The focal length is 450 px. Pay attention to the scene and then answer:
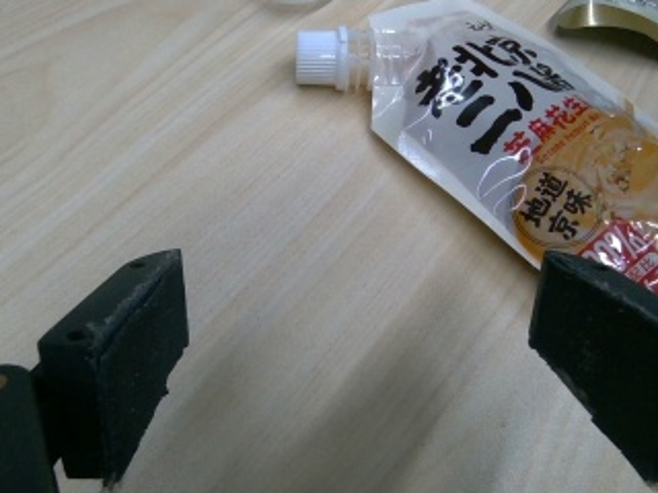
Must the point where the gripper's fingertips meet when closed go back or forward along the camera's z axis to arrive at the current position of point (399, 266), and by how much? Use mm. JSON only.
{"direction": "forward", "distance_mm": 23}

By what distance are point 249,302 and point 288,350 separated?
0.017 metres

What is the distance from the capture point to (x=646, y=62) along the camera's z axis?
18.8cm

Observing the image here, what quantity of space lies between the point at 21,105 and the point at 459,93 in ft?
0.475

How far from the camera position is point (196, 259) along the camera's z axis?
130 mm

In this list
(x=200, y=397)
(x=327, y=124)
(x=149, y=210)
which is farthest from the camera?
(x=327, y=124)

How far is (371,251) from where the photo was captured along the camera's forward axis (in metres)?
0.137

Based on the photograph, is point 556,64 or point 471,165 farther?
point 556,64

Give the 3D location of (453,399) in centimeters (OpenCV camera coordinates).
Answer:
(3.4, 4.2, 12.1)

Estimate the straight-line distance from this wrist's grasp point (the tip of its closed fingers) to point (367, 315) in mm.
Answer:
20

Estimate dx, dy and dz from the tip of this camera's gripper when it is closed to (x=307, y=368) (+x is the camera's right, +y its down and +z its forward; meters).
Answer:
(-0.013, 0.026, 0.007)

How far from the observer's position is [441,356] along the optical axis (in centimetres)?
12.6

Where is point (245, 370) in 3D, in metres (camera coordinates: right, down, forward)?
(-0.022, 0.033, 0.118)

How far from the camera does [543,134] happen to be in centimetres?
13.9

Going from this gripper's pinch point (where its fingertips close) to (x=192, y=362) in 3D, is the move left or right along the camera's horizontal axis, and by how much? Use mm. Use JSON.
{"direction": "left", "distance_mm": 44}

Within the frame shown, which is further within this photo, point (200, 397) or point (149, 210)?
point (149, 210)

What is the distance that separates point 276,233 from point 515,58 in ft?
0.345

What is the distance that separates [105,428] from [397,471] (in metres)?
0.076

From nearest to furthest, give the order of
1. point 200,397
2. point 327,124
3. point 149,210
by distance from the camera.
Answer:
1. point 200,397
2. point 149,210
3. point 327,124

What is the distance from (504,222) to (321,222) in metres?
0.055

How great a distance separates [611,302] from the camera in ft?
0.245

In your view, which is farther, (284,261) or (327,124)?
(327,124)

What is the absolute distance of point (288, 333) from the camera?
0.124m

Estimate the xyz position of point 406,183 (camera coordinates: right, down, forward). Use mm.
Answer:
(26, -21, 150)

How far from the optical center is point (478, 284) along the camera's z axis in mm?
137

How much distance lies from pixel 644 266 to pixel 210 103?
144 mm

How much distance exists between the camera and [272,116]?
6.11 inches
